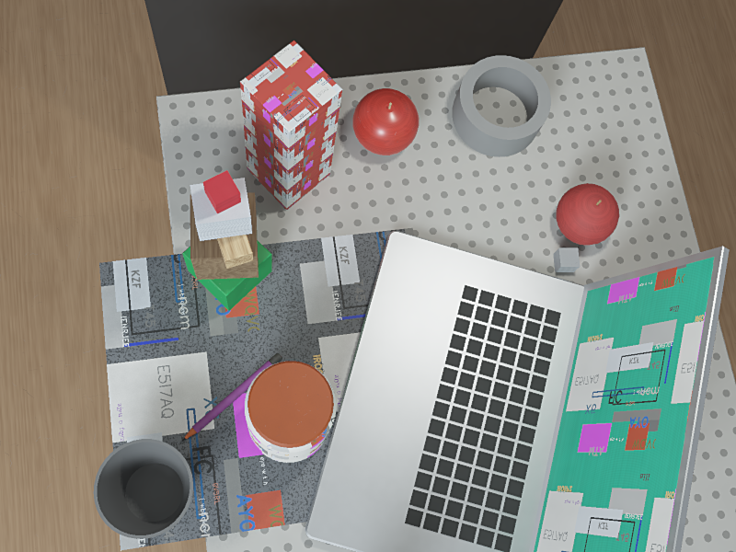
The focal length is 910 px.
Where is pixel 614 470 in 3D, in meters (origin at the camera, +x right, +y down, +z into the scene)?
(0.230, 0.182, 0.849)

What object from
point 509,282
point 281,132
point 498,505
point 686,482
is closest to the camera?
point 686,482

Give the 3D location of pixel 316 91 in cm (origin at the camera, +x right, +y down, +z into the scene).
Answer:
(-4.7, -17.0, 83.5)

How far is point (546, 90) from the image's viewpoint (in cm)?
103.7

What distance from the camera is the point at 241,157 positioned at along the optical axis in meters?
1.030

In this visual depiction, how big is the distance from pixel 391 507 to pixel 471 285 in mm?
254

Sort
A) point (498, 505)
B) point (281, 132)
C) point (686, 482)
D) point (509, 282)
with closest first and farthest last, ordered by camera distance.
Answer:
point (686, 482) → point (281, 132) → point (498, 505) → point (509, 282)

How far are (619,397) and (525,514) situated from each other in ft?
0.530

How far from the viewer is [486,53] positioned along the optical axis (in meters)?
1.511

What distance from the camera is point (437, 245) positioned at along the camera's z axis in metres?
1.010

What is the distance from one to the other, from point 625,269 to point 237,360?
0.449 metres

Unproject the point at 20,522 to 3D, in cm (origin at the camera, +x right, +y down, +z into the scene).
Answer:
(-61.4, 43.5, 160.5)

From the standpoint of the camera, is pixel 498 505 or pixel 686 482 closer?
pixel 686 482

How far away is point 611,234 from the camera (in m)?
1.007

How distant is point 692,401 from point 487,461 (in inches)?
9.43

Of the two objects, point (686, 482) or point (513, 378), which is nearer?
point (686, 482)

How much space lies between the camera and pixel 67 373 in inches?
66.30

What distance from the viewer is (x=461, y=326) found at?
986 millimetres

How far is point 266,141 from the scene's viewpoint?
0.895m

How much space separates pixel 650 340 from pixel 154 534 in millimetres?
500

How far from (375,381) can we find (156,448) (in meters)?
0.235

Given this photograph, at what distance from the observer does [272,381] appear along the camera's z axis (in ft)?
2.702
